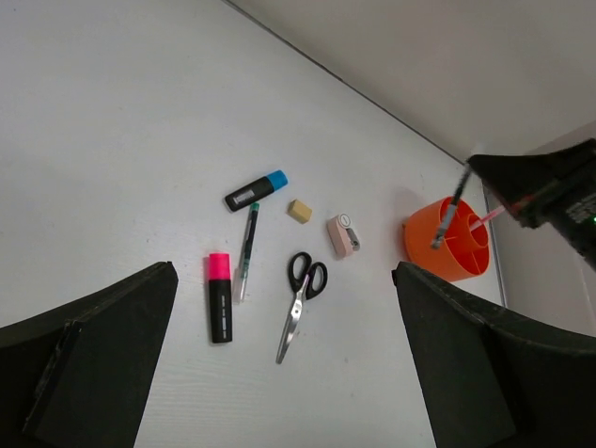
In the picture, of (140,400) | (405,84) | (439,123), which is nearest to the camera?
(140,400)

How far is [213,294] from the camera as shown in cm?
42.5

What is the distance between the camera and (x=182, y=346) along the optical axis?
1.300 feet

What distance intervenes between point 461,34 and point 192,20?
0.472 metres

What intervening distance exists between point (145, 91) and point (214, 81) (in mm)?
114

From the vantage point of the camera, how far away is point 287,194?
0.560 meters

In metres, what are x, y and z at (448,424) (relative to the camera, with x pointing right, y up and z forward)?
(0.041, -0.055, 0.099)

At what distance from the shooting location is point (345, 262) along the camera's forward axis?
1.912 ft

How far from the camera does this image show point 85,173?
0.399 meters

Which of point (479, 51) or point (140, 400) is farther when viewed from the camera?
point (479, 51)

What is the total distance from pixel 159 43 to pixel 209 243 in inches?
11.64

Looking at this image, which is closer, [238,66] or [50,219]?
[50,219]

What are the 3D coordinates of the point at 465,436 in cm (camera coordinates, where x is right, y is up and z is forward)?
(4.1, -5.2, 8.9)

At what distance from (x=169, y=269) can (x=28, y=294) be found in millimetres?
278

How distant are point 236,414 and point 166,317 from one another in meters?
0.317

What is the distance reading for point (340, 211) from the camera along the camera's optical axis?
0.617m

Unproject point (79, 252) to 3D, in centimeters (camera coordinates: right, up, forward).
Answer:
(-22.1, -2.9, 37.0)

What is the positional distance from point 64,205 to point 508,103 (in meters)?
0.849

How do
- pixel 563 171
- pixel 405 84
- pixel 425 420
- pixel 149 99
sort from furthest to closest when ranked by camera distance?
pixel 405 84 > pixel 425 420 > pixel 149 99 > pixel 563 171

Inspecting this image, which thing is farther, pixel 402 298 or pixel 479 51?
pixel 479 51

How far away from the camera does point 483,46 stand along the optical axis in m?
0.684

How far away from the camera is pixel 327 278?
54.9 centimetres

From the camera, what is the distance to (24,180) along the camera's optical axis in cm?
36.4
